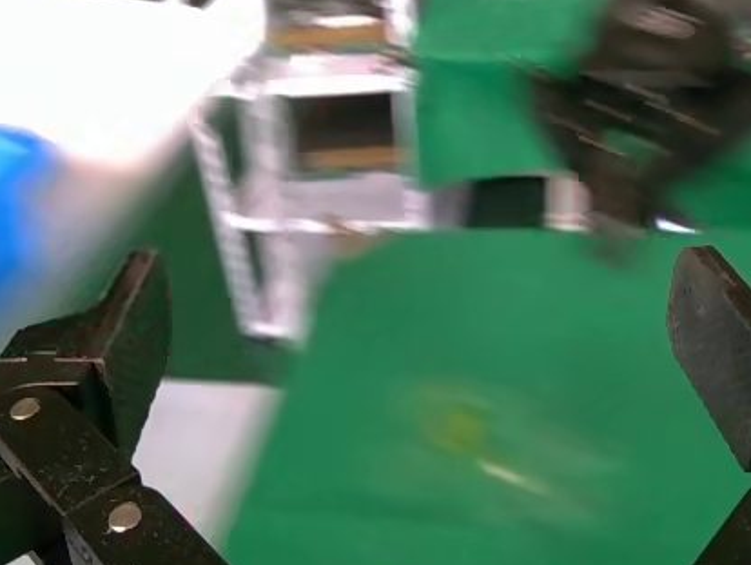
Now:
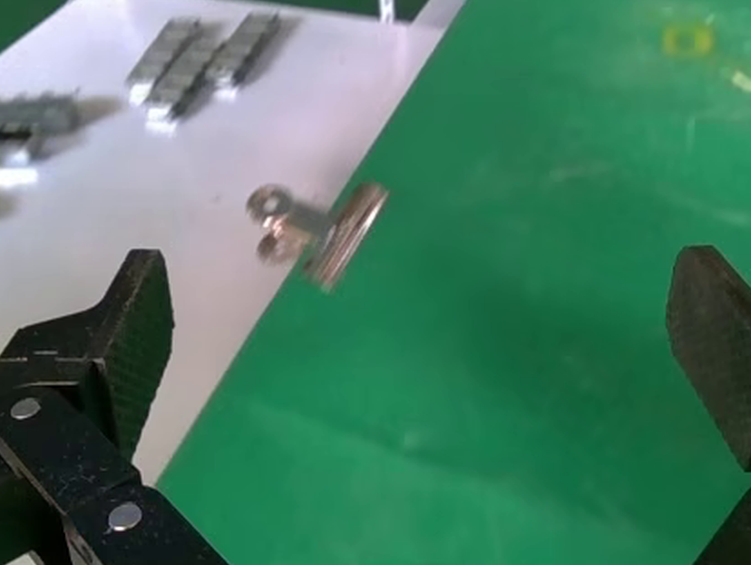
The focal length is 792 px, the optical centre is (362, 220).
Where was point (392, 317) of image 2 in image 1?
out of view
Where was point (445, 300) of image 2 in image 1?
out of view
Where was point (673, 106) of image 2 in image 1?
[443, 508]
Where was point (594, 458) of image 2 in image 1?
out of view
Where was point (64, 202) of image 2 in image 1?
out of view
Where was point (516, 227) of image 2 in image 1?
out of view
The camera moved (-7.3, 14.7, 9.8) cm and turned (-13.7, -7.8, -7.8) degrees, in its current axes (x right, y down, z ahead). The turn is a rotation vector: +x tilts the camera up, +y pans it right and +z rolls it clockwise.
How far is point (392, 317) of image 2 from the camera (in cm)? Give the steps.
In image 1: out of view, so can't triangulate
Depth: about 38.2 cm
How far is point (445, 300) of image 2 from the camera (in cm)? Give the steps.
In image 1: out of view, so can't triangulate
Depth: about 38.7 cm
